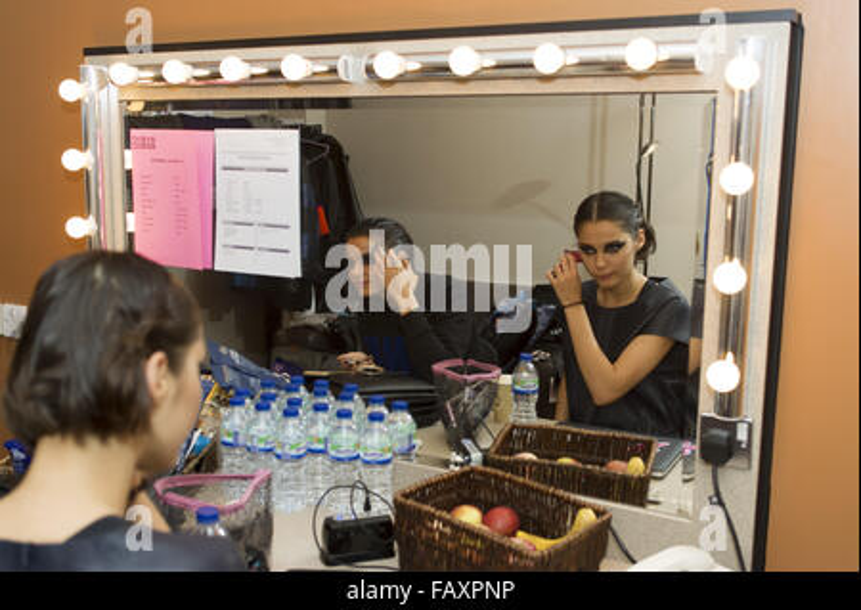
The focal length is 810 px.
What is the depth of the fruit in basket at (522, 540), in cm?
117.8
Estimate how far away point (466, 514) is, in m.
1.27
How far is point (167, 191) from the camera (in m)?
1.78
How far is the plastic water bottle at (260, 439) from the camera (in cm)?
153.9
